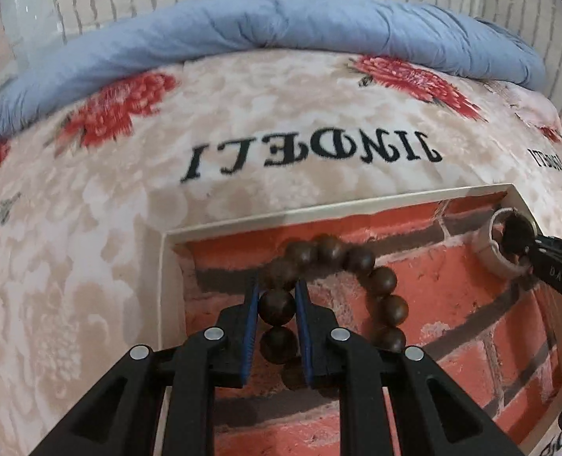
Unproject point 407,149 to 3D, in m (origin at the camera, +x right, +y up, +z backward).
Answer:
(0.137, 0.084, -0.228)

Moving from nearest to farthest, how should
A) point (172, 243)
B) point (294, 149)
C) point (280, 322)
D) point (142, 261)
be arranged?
point (280, 322)
point (172, 243)
point (142, 261)
point (294, 149)

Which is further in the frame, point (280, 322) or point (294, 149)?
point (294, 149)

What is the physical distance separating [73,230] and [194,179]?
130 mm

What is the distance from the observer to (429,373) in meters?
0.051

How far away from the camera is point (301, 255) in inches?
5.64

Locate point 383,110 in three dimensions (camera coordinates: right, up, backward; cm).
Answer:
(13.2, 15.0, -26.9)

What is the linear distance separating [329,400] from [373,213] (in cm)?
12.0

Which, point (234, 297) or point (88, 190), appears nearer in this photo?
point (234, 297)

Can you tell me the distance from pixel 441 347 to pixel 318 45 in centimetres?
54.0

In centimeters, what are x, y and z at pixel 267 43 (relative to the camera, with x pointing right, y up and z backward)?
(-2.6, 37.9, -39.7)

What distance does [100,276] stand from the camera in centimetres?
14.5

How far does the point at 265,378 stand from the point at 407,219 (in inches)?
5.77

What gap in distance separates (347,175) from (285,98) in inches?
5.87

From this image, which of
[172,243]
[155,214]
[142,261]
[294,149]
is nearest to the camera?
[172,243]

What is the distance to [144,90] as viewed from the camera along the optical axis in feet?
1.064

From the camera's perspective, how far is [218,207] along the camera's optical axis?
0.181 meters

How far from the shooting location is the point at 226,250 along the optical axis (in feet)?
0.485

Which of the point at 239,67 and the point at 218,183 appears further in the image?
the point at 239,67

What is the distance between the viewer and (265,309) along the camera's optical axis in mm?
106

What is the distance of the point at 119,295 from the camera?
0.455 ft

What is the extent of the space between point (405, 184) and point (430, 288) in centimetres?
9.8

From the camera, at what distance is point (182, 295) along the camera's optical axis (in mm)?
130
